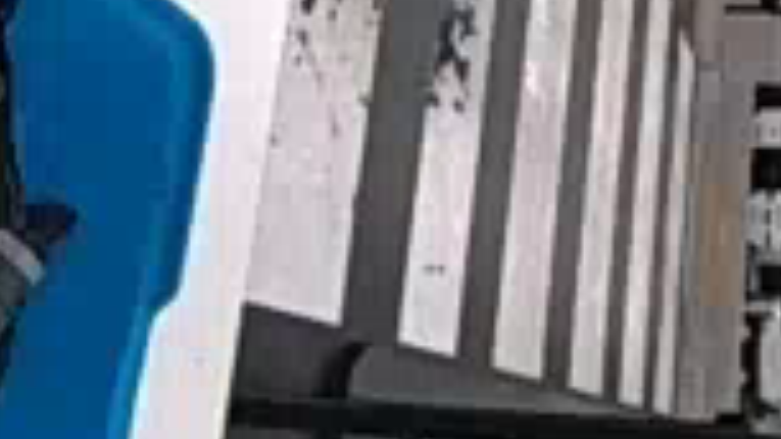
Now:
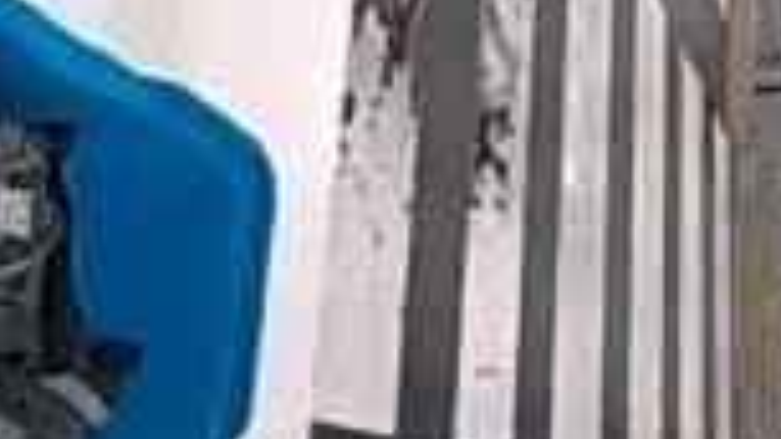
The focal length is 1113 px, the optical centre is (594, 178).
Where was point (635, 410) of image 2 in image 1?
[581, 316]
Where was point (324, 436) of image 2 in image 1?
[265, 318]
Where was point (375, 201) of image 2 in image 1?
[333, 92]
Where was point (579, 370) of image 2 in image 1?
[527, 273]
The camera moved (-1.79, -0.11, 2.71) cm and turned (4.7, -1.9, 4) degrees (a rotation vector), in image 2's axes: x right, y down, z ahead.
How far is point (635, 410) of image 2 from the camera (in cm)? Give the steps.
Same point in image 1: (581, 316)
Lens distortion: small
With the camera's turn undone = (581, 316) rotated by (-4.7, 1.9, -4) degrees = (631, 409)
Disparity in x = 631 - 635 = -4 px, too small to triangulate
Estimated depth ≈ 437.3 cm
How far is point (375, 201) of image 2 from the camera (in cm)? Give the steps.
Same point in image 1: (333, 92)
Lens distortion: small
With the camera's turn undone = (333, 92) rotated by (-4.7, 1.9, -4) degrees = (370, 201)
Disparity in x = 370 - 375 = -5 px, too small to triangulate
Estimated depth ≈ 236.0 cm
